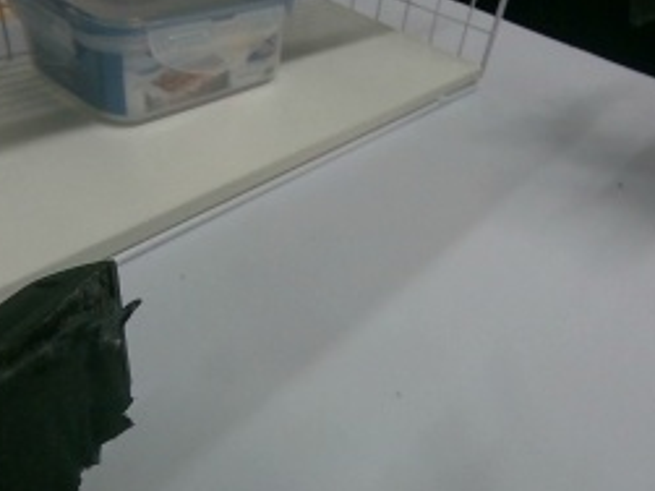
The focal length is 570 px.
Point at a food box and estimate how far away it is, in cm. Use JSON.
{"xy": [147, 32], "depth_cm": 24.3}
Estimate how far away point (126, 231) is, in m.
0.22
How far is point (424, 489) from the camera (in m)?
0.17
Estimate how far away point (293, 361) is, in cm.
20.1
